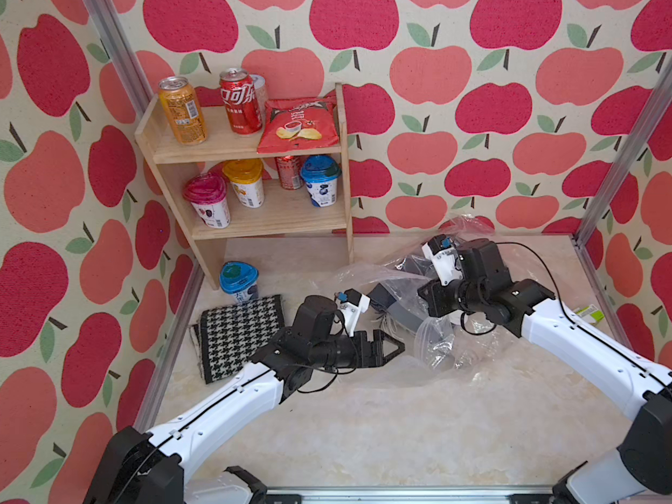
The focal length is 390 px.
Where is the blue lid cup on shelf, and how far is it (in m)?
(320, 174), 0.939 m
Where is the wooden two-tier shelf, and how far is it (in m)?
(284, 215), 0.997 m
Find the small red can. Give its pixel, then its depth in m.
(288, 167), 0.982 m
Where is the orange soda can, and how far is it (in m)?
(185, 114), 0.746 m
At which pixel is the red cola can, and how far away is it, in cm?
(238, 91), 75.1 cm
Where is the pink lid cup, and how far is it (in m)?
(207, 193), 0.879 m
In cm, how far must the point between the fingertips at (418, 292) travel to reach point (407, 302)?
6.3
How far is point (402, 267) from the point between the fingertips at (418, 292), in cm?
11.6
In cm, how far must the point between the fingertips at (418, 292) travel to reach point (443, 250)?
13.7
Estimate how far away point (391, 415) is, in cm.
88.3
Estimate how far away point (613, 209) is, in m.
1.126
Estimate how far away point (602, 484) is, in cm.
57.9
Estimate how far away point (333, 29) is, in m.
0.845
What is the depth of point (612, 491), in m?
0.568
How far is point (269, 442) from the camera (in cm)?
84.8
